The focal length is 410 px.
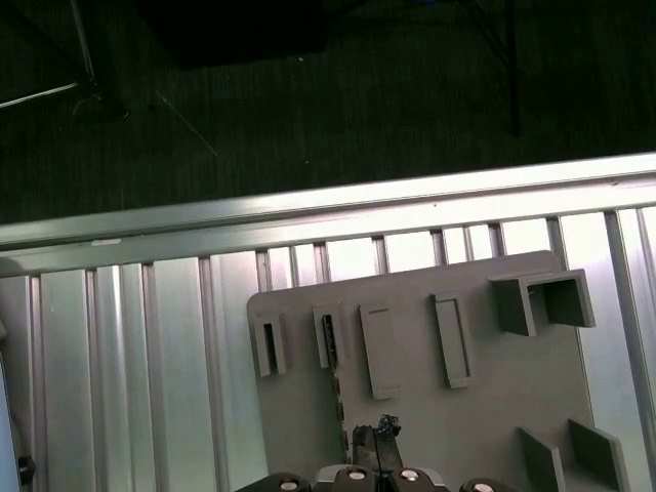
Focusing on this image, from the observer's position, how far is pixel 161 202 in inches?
43.43

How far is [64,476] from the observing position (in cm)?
26.2

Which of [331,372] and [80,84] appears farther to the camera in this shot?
[80,84]

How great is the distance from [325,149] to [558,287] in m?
0.921

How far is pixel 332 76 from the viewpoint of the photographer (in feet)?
3.694

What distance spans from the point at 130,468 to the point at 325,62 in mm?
1104

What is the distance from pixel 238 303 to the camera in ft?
0.884

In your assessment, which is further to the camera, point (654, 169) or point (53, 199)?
point (53, 199)

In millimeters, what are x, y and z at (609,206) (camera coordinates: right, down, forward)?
(191, -30, 273)

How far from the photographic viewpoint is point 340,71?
3.698 ft

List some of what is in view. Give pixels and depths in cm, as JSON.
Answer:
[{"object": "grey tray", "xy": [491, 411], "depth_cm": 25.6}]

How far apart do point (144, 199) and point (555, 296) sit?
1086 millimetres

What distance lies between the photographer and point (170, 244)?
0.899 ft

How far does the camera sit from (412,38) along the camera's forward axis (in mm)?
1134

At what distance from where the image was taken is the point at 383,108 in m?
1.114

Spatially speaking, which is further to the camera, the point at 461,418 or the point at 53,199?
the point at 53,199

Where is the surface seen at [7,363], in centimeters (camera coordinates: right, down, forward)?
(-21.2, 7.5, 26.5)

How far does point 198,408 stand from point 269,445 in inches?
2.06
